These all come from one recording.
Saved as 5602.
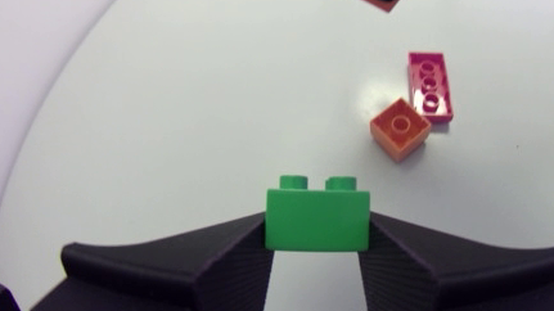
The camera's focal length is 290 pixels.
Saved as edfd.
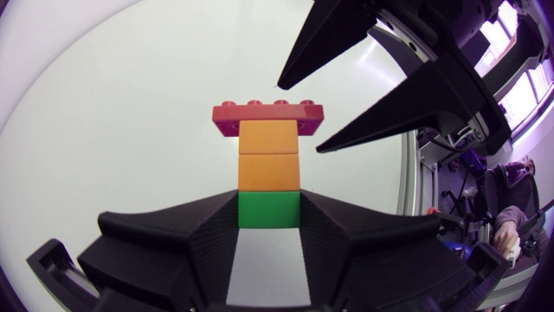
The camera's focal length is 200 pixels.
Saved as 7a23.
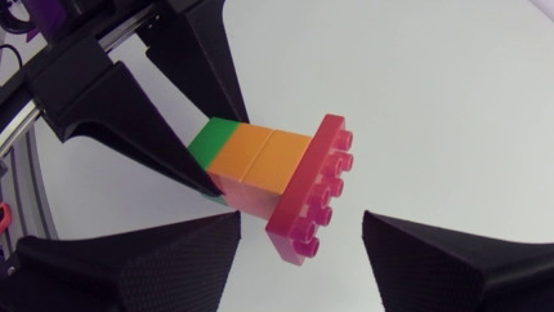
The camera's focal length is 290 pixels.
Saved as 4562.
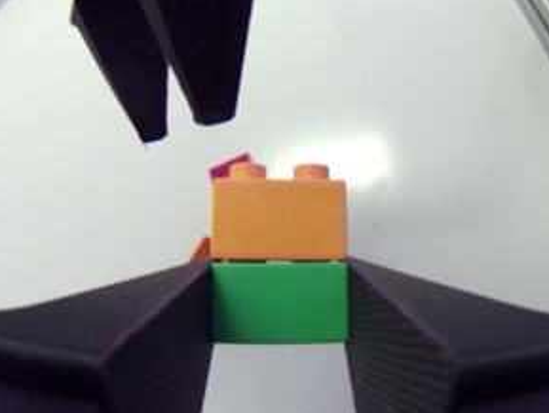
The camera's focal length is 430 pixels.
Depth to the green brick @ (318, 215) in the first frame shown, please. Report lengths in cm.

Measured from the camera, the green brick @ (318, 215) in the first frame shown is 9.8 cm away.

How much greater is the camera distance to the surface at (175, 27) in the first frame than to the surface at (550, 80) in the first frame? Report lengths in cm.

Measured from the camera, the surface at (175, 27) in the first frame sits behind the surface at (550, 80) in the first frame by 18.5 cm.

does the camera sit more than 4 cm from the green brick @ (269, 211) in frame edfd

yep

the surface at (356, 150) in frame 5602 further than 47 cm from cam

nope

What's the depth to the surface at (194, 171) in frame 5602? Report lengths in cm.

The image puts the surface at (194, 171) in frame 5602 at a depth of 24.9 cm.

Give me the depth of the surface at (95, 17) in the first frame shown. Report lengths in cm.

The distance from the camera to the surface at (95, 17) in the first frame shown is 49.8 cm.

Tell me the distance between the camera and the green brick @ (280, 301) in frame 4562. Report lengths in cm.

Measured from the camera, the green brick @ (280, 301) in frame 4562 is 10.1 cm away.

